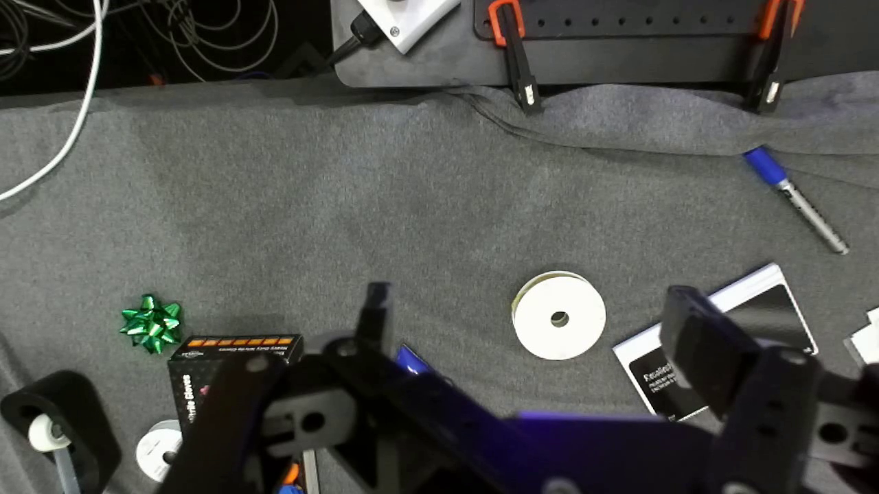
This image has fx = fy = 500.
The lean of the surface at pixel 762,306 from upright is 89 deg.
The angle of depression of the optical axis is 74 deg.
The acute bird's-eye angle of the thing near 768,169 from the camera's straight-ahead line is 48 deg.
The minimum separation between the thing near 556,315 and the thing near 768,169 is 205 mm.
